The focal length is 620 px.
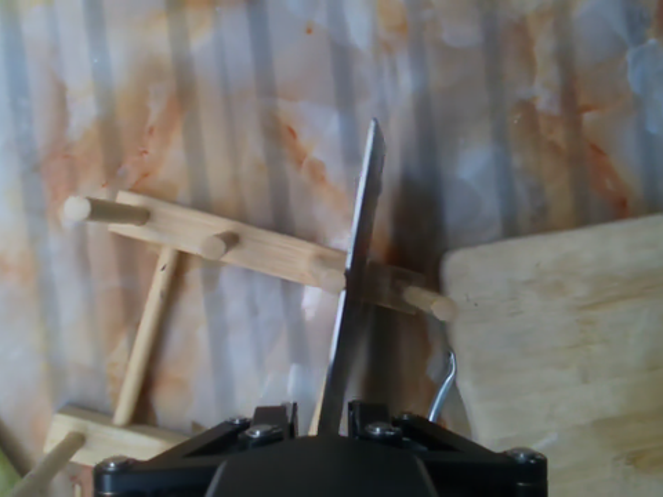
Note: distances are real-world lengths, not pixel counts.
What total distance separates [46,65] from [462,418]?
0.28m

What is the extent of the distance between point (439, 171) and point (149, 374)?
181 mm

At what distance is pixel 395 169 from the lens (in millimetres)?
323

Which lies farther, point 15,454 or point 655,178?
point 655,178

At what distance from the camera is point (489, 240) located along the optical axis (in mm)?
330

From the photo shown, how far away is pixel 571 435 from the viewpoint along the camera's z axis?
32.0cm

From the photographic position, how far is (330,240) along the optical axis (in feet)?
1.06

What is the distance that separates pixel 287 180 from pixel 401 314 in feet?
0.30

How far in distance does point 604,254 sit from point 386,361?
4.86 inches

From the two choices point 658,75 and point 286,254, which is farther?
point 658,75

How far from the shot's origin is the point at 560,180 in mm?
332

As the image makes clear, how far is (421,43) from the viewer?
1.058 ft

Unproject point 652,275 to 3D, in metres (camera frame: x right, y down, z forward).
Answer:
(0.164, 0.014, 0.320)

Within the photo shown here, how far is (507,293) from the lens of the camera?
313 mm

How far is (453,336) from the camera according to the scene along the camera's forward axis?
313mm

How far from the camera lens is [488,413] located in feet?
1.04

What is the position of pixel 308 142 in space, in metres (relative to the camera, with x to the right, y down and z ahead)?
(-0.012, -0.054, 0.319)

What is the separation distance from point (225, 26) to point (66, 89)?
0.08 meters

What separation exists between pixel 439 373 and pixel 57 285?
0.20 metres

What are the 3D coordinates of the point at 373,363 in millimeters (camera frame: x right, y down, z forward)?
(22, 60, 326)
